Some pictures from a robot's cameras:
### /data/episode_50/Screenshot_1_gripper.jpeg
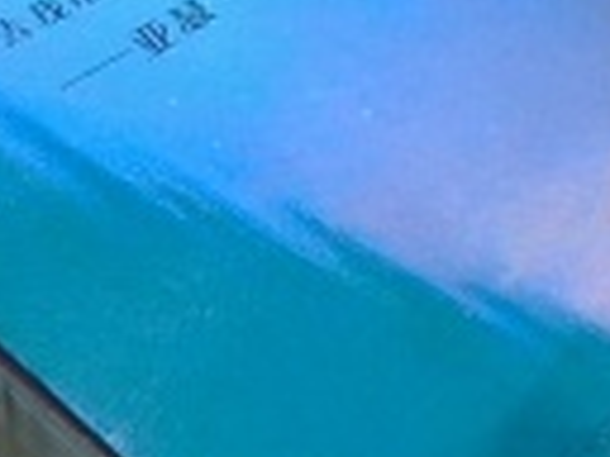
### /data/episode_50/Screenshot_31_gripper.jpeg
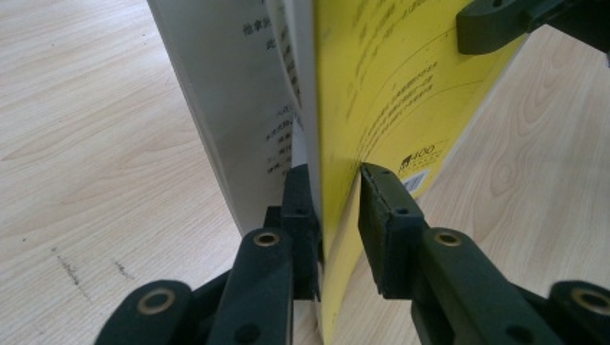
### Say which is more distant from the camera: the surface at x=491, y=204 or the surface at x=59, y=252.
surface at x=491, y=204

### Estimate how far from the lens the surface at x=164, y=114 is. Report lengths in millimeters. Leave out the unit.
259

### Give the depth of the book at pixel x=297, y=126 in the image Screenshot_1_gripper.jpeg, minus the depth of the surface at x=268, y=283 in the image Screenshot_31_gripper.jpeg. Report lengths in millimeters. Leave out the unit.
69

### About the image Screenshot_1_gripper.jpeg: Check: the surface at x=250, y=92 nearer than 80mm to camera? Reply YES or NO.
NO

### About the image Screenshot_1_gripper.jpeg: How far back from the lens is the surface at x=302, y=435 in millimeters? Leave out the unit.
94

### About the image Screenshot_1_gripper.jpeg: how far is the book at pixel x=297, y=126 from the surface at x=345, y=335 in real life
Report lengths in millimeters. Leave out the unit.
33

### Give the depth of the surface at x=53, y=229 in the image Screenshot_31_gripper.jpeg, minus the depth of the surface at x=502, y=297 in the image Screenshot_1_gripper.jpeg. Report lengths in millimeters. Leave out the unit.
79

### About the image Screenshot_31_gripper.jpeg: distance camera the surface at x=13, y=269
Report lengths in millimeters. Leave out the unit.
178

